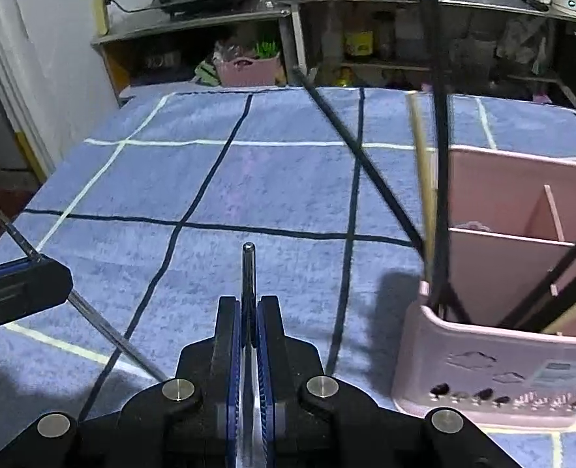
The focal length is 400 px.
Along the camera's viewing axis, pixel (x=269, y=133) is 496mm out.
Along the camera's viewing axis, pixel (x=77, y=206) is 428mm out.
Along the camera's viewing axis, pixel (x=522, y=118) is 461mm out.
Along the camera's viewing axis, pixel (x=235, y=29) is 1213mm out.
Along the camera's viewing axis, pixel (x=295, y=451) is 68mm out.
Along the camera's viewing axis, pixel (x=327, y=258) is 335mm out.
